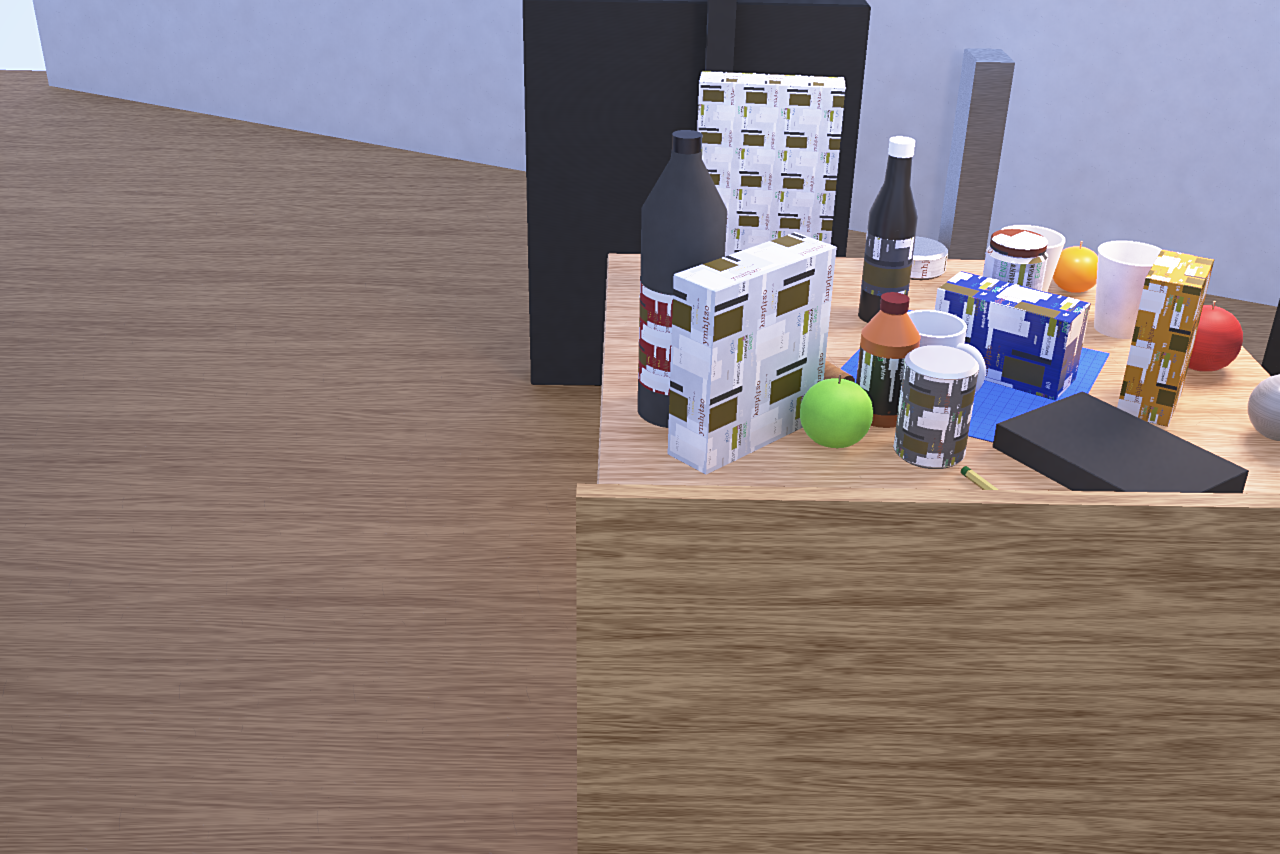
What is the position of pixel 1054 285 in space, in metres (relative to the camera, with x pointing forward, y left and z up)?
(1.805, -0.567, 0.194)

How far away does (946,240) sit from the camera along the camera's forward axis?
3874mm

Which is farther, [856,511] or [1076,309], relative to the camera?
[1076,309]

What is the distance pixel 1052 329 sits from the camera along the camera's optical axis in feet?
4.812

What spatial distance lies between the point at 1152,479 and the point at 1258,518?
0.899 ft

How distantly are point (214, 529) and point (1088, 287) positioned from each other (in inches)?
69.06

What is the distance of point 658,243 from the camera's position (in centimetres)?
133.3

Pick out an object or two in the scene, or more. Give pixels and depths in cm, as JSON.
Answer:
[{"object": "can", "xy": [935, 406], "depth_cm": 132.3}, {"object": "box", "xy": [772, 152], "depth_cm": 165.9}]

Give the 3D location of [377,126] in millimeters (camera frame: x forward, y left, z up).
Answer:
(4933, 981, 1123)

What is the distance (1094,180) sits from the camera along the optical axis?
3.854 m

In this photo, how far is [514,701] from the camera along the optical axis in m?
2.220

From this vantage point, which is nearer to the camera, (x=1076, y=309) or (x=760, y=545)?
(x=760, y=545)

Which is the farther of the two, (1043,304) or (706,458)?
(1043,304)

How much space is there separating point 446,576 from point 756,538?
62.44 inches

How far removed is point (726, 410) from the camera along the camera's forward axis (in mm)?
1325

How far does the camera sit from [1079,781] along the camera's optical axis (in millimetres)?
1151

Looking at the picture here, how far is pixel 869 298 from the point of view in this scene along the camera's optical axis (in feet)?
5.456

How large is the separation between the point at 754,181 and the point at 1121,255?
0.474 meters
